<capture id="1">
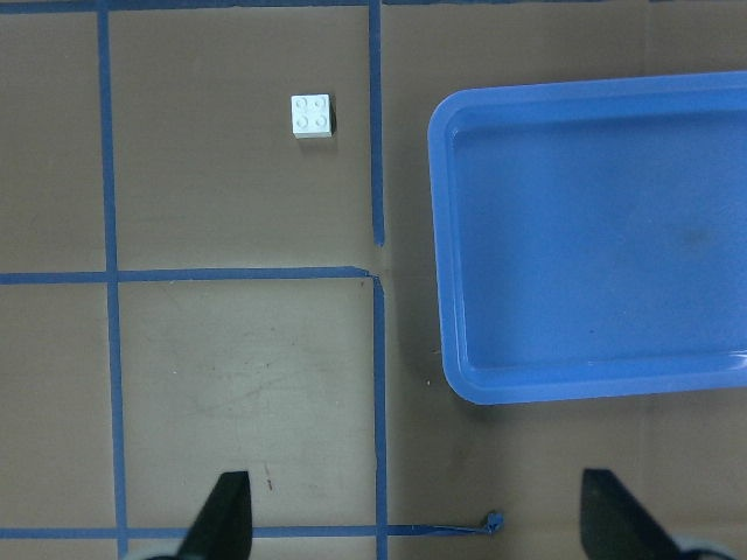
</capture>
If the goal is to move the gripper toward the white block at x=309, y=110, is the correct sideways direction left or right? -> Left
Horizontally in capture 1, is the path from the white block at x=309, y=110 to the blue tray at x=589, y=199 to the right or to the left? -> Right
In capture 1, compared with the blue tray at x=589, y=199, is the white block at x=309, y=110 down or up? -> Up
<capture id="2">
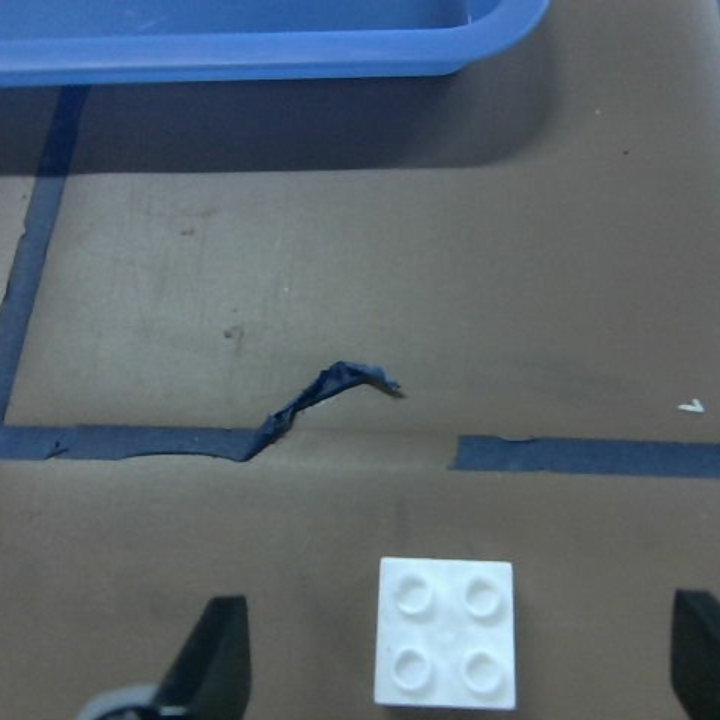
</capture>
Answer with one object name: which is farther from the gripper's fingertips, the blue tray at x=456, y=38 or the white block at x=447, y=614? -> The blue tray
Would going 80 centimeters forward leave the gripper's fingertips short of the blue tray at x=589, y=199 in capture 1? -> Nope
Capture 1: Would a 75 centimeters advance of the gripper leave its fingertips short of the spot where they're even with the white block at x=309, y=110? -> Nope
